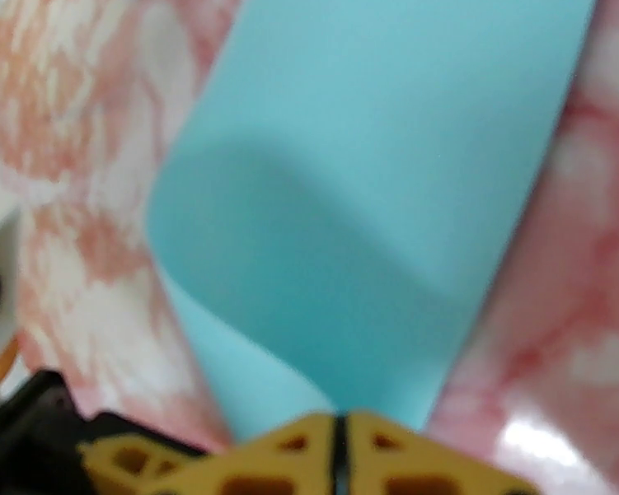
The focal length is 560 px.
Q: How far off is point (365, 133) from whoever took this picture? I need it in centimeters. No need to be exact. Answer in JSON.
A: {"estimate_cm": 12}
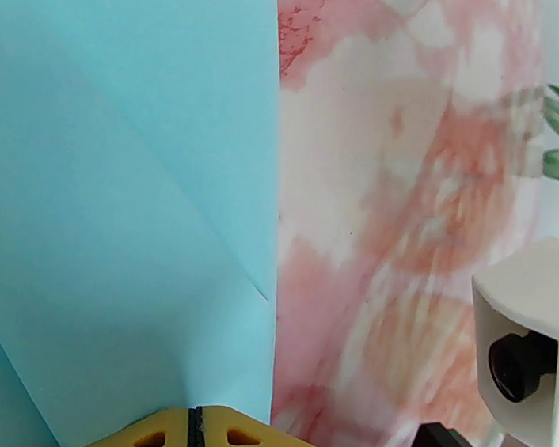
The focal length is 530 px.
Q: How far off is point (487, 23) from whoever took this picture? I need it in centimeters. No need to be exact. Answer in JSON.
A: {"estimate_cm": 25}
